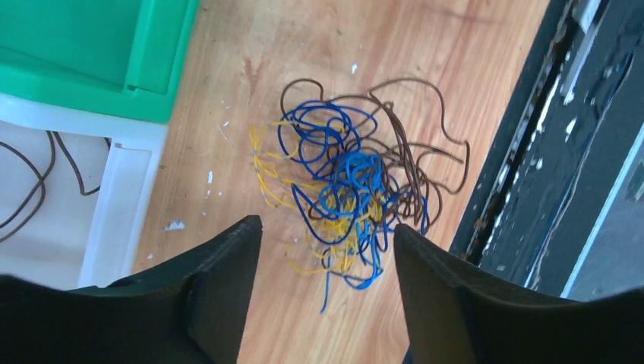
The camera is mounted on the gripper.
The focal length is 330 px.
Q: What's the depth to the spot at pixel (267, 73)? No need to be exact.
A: 0.22 metres
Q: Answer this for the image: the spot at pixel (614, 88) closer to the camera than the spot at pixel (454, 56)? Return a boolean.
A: False
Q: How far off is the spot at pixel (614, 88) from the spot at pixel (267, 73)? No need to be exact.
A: 0.31 metres
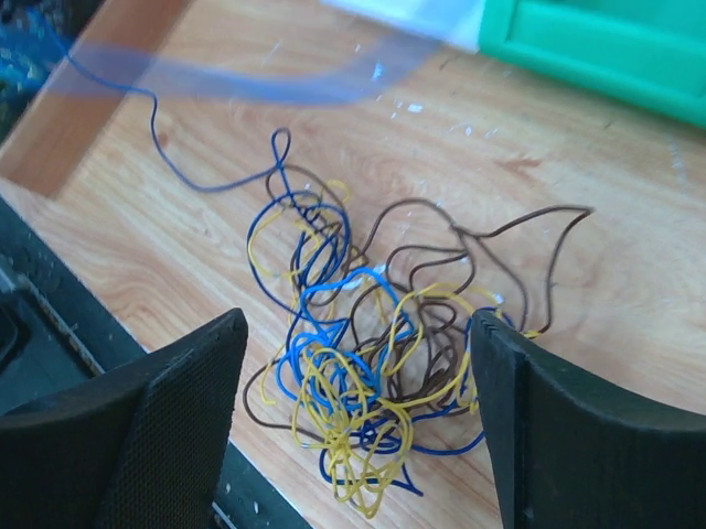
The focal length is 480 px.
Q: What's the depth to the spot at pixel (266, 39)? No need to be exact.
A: 0.35 metres
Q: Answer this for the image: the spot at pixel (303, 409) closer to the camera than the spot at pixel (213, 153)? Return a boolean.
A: True
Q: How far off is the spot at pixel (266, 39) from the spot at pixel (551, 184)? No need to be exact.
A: 0.24 metres
